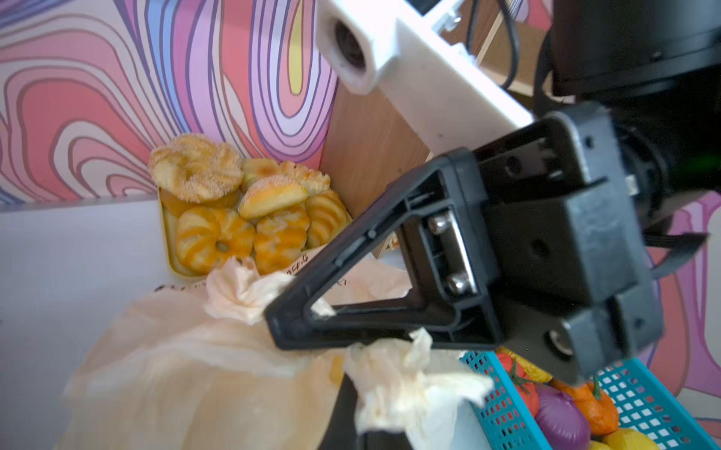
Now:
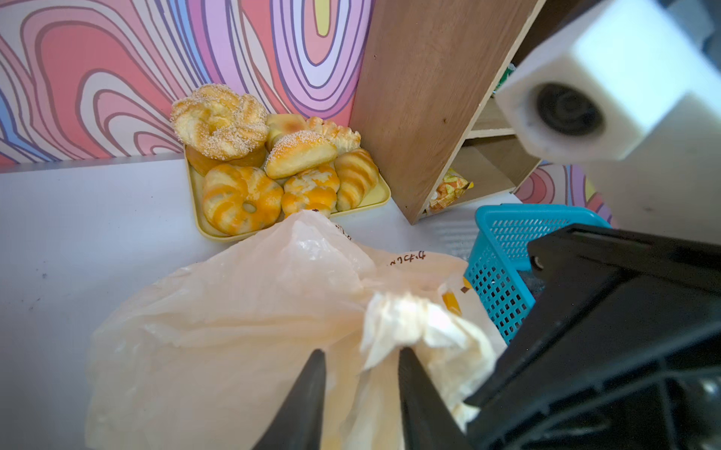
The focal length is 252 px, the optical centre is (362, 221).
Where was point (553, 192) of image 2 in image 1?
hidden
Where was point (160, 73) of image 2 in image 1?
[140, 123]
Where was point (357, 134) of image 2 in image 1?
[327, 177]
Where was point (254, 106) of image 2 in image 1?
[230, 153]
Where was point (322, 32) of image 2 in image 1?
[295, 92]
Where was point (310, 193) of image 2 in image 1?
[281, 233]
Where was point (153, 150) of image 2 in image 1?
[125, 191]
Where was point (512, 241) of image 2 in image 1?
hidden
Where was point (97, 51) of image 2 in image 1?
[80, 104]
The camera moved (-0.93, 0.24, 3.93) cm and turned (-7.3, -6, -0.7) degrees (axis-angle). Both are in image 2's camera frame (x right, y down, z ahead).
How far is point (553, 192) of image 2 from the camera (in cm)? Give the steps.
Match in image 1: hidden, so can't triangulate
Estimated depth ≈ 58.2 cm
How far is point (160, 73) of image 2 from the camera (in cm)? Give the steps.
Match in image 1: (140, 123)
Lens distortion: small, but non-square pixels can throw off triangulation
Estimated depth ≈ 35.7 cm
